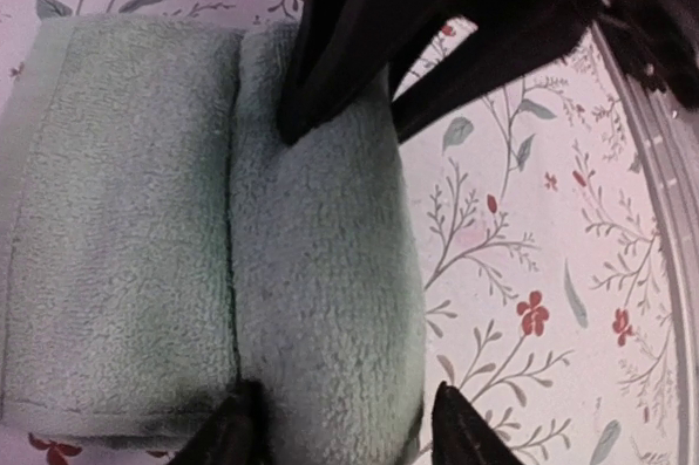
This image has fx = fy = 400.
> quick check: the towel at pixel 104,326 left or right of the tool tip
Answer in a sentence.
To grasp the towel at pixel 104,326, the jaws have to slide left.
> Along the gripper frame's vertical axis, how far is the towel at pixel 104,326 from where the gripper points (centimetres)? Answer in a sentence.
The gripper's vertical error to the towel at pixel 104,326, expressed in its own frame, is 2.4 cm up.
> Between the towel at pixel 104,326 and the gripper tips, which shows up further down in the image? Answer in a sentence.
In the image, the gripper tips appear further down.
